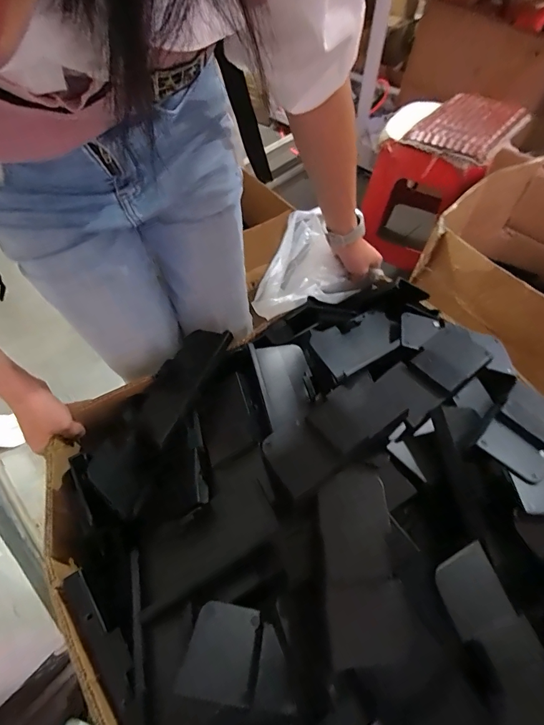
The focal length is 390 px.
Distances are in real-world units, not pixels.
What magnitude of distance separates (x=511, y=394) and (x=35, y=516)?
104.2 cm

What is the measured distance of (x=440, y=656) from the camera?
34.7cm

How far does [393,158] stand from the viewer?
1.089 meters

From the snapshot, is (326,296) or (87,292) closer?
(87,292)

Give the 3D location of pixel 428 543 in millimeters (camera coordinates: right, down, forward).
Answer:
(168, 195, 424)

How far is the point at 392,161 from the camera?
109.4cm

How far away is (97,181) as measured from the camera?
1.450 ft

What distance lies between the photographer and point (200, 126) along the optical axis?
0.456 meters

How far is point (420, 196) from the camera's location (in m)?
1.434

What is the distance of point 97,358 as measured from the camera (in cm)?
128.0

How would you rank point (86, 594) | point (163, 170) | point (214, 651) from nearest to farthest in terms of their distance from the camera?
point (214, 651)
point (86, 594)
point (163, 170)

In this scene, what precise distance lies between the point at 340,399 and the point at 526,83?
1719 millimetres

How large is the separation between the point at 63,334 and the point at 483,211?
1.389 meters

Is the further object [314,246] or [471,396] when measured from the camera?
[314,246]

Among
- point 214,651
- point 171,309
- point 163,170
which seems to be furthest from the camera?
point 171,309

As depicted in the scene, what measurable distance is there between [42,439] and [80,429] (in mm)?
49

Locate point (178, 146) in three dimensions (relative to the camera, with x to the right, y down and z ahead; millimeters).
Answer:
(-109, -253, 460)

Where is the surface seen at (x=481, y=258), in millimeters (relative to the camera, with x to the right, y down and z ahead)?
(439, -217, 822)

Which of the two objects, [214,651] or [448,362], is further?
[448,362]

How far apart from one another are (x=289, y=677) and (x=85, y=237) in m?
0.505

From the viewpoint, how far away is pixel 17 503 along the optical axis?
37.76 inches

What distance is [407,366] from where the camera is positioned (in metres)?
0.508

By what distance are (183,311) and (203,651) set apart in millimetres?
421
